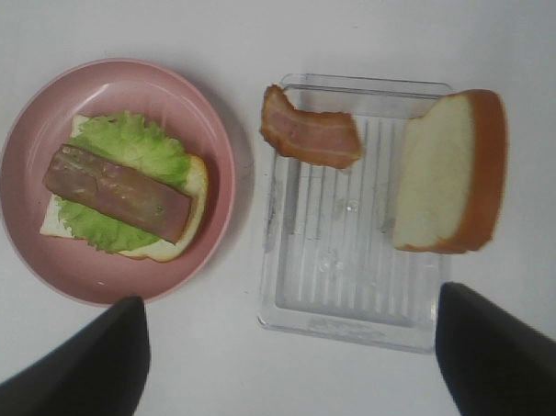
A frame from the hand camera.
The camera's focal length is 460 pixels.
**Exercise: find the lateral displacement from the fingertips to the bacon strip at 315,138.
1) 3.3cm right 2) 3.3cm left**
1)

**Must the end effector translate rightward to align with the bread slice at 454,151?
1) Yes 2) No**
1)

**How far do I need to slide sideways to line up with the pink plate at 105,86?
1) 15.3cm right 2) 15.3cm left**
2)

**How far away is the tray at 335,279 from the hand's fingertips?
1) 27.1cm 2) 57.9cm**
1)

